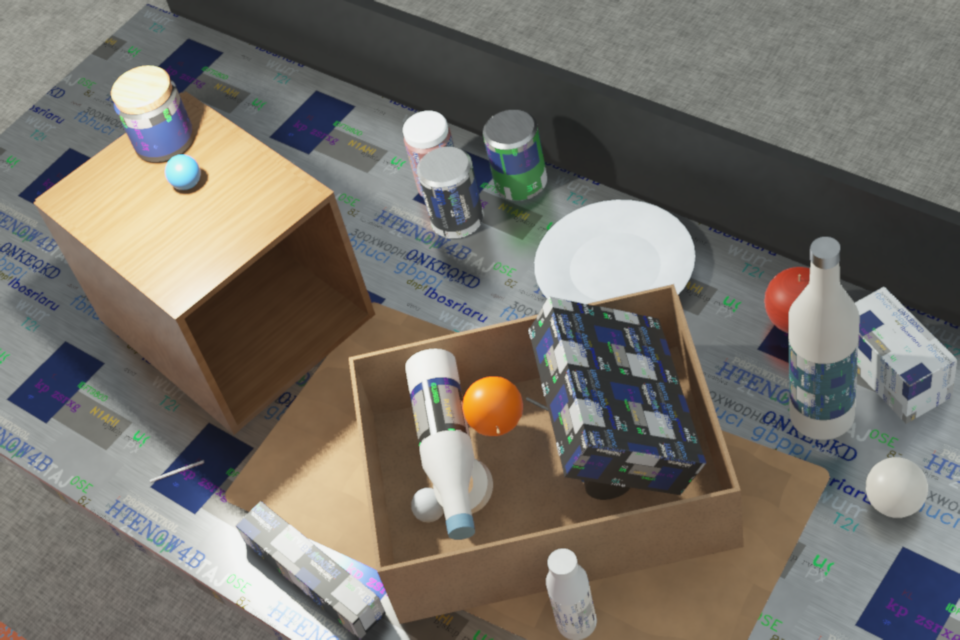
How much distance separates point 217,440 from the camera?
1.95 meters

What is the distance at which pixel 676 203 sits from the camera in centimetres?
211.8

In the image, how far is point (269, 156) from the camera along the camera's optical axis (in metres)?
1.91

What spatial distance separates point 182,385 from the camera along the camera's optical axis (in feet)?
6.50

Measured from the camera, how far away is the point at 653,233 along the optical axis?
2031mm

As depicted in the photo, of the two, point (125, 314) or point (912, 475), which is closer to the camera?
point (912, 475)

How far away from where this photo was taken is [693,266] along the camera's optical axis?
197.1cm

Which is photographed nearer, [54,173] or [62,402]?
[62,402]

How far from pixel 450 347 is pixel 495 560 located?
0.30m

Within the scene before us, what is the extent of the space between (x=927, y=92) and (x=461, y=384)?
5.652 ft

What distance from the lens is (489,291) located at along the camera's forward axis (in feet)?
6.65

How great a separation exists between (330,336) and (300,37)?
0.62 metres

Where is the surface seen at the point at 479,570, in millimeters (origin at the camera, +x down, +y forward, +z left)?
(275, 1677, 1)

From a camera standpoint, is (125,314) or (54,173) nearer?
(125,314)

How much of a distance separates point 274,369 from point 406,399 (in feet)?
0.64

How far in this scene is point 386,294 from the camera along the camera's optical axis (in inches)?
80.79

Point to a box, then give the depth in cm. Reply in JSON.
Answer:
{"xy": [902, 357], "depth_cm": 176.2}

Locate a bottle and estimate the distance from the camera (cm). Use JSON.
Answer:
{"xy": [443, 434], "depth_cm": 173.3}

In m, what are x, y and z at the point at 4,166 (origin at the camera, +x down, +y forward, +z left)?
(-0.235, 2.340, 0.728)
